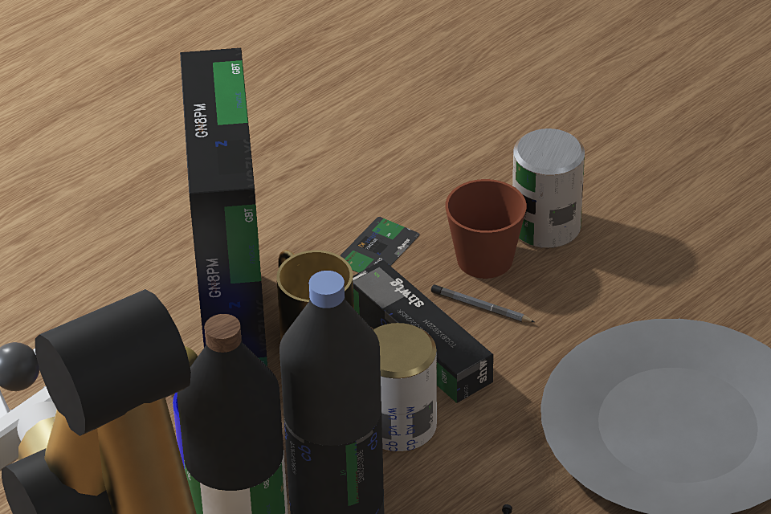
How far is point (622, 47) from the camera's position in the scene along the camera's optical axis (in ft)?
9.03

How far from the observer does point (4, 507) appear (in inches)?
88.22

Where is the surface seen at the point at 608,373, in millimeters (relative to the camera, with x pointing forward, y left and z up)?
(2347, -222, -116)

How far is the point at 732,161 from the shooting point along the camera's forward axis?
259.8 centimetres

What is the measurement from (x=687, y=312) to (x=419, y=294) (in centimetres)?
27.8

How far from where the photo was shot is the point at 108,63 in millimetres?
2747

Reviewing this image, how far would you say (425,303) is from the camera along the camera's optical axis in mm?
2379

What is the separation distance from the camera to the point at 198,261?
217.3 cm

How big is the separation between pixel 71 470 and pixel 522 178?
782 millimetres

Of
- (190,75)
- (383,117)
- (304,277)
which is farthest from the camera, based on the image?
(383,117)

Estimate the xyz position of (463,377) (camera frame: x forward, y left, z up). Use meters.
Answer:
(2.314, -0.077, -0.119)

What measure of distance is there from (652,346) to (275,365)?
14.94 inches

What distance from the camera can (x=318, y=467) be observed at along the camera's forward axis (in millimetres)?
2103

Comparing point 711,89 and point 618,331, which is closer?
point 618,331

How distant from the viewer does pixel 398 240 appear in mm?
2509

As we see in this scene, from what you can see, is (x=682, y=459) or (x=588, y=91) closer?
(x=682, y=459)

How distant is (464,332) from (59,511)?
25.23 inches
